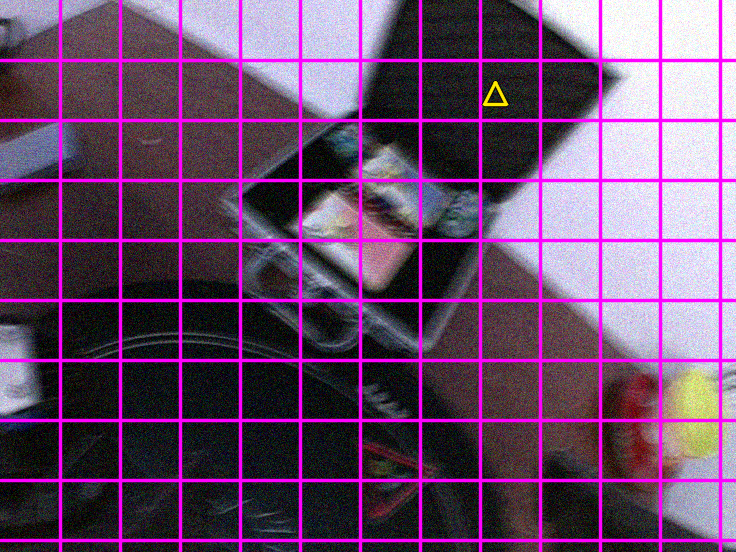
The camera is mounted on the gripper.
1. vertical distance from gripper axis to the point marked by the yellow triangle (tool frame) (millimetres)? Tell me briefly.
Around 110 mm up, I think.
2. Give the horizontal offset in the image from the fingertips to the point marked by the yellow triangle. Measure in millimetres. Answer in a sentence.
It comes to 114 mm to the right.
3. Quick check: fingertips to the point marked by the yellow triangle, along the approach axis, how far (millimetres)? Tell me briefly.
Something like 315 mm.
